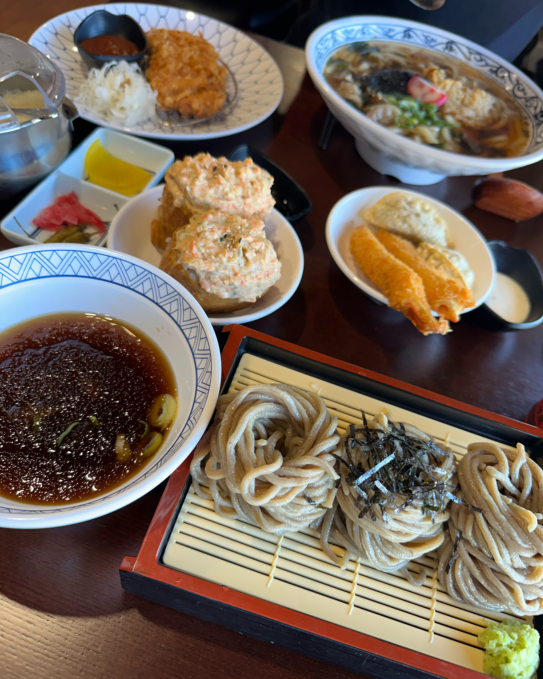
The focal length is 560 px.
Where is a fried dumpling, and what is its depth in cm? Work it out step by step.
Pixel: (408, 218)
Edges: (372, 205), (447, 234)
Size in the image = √((447 - 372)² + (234 - 205)²) = 80 px
True size ≈ 6.4 cm
Depth = focal length × true size / size in the image = 560 × 6.4 / 80 = 44.8 cm
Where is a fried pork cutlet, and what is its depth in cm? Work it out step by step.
Pixel: (185, 72)
Edges: (154, 28), (214, 113)
Size in the image = √((214 - 154)² + (113 - 28)²) = 104 px
True size ≈ 9.5 cm
Depth = focal length × true size / size in the image = 560 × 9.5 / 104 = 51.2 cm
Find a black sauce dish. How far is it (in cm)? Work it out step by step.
Pixel: (281, 184)
Edges: (241, 144), (306, 214)
Size in the image = √((306 - 241)² + (214 - 144)²) = 96 px
True size ≈ 7.7 cm
Depth = focal length × true size / size in the image = 560 × 7.7 / 96 = 44.9 cm
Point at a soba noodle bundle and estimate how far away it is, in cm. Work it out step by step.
Pixel: (390, 496)
Edges: (375, 567), (406, 424)
Size in the image = √((406 - 375)² + (567 - 424)²) = 146 px
True size ≈ 8.0 cm
Depth = focal length × true size / size in the image = 560 × 8.0 / 146 = 30.7 cm
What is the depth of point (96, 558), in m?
0.302
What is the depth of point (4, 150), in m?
0.375
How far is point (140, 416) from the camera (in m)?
0.312
